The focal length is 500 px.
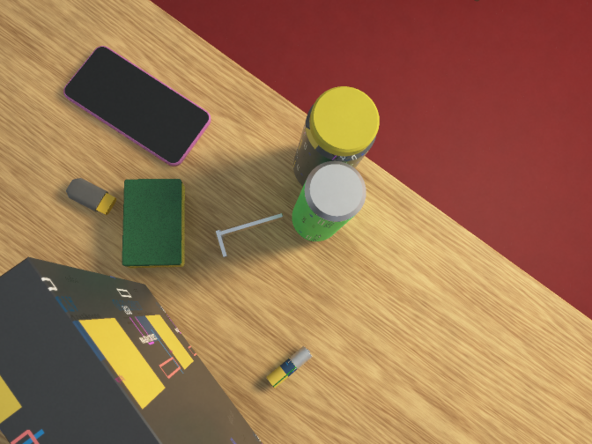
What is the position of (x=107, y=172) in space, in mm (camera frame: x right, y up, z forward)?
(-204, 54, 536)

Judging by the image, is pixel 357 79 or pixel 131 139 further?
pixel 357 79

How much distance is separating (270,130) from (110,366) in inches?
14.50

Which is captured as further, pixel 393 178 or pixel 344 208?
pixel 393 178

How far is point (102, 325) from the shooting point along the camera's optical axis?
279mm

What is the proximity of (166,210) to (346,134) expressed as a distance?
207mm

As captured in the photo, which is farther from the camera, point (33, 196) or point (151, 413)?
point (33, 196)

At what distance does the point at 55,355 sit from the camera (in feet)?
0.777

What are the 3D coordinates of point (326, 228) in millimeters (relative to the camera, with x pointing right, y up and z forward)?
(28, -6, 453)

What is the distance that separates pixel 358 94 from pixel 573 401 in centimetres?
41.0

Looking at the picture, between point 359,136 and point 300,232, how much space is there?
0.145 meters

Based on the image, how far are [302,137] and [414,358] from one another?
26.6cm

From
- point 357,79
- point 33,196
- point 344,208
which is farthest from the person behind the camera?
point 357,79

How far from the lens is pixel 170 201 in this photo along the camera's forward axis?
50.8cm

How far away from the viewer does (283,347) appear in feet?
1.712

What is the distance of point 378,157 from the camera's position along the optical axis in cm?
135.8

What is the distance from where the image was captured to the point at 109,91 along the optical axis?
0.543 m

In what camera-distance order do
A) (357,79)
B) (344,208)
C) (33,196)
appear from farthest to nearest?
1. (357,79)
2. (33,196)
3. (344,208)

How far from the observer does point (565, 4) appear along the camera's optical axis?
4.910ft

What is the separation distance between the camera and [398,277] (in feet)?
1.792

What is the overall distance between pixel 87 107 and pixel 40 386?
381 millimetres

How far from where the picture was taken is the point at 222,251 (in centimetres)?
52.6

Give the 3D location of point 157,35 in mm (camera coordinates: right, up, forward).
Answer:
(-159, 214, 568)
